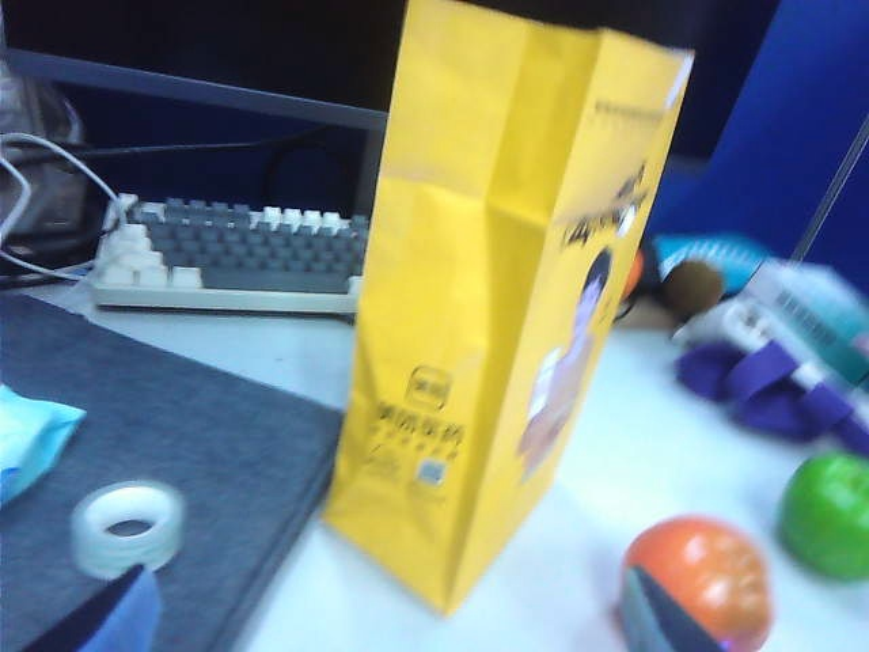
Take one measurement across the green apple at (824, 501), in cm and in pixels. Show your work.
True size ≈ 7.9 cm
Edges: (824, 455), (824, 573)
Size in pixels = 573 - 455 = 118 px
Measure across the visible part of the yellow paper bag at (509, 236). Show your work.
True size ≈ 28.4 cm
Edges: (438, 608), (550, 27)
Size in pixels = √((550 - 438)² + (608 - 27)²) = 592 px
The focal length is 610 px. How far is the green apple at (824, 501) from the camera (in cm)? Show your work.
Distance = focal length · true size / size in pixels = 610 · 7.9 / 118 = 40.8 cm
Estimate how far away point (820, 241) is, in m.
0.935
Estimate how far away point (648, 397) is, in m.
0.583
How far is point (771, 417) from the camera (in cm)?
55.0
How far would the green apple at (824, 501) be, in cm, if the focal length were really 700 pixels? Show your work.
Distance = focal length · true size / size in pixels = 700 · 7.9 / 118 = 46.9 cm
